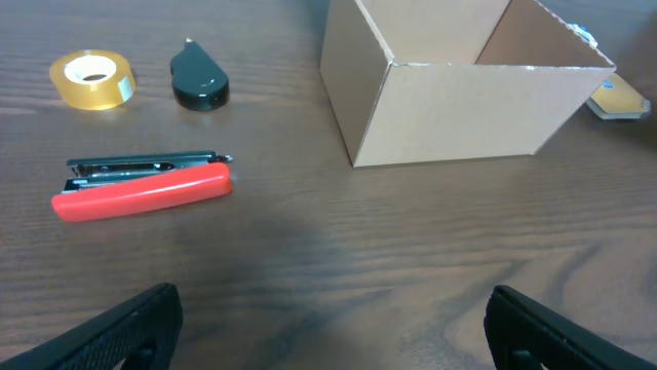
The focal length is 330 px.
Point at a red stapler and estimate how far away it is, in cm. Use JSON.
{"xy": [139, 189], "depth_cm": 20.8}
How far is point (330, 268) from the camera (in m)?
0.221
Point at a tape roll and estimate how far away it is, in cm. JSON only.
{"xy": [92, 79], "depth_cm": 26.8}
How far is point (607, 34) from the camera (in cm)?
55.4
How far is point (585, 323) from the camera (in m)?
0.230
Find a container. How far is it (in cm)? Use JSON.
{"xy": [463, 103], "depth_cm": 23.6}
